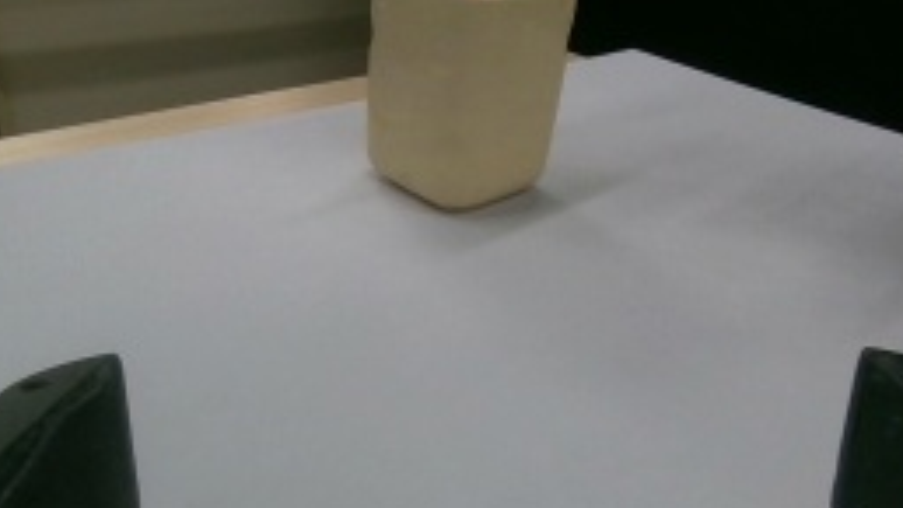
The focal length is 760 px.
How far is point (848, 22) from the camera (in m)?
0.897
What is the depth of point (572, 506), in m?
0.239
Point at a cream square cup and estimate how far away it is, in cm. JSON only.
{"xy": [467, 50], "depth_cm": 35.0}
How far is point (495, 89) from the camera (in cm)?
36.5
